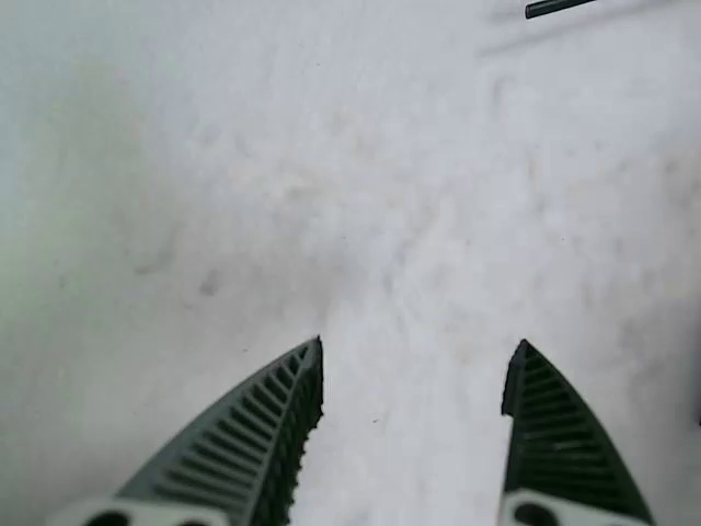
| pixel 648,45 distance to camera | 178 millimetres. |
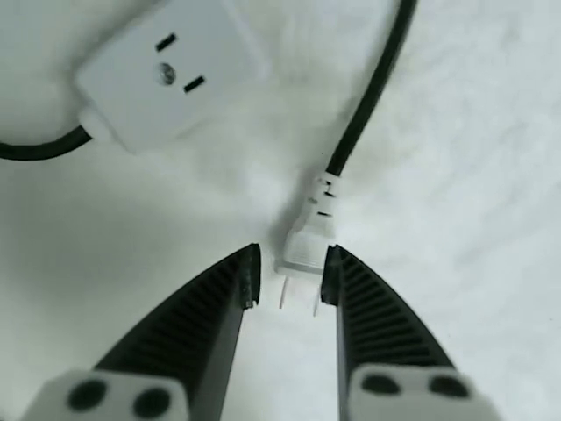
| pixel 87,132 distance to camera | 128 millimetres. |
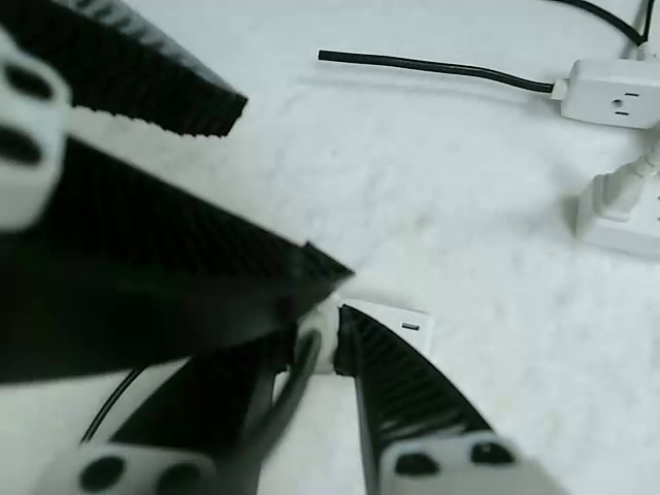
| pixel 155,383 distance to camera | 207 millimetres. |
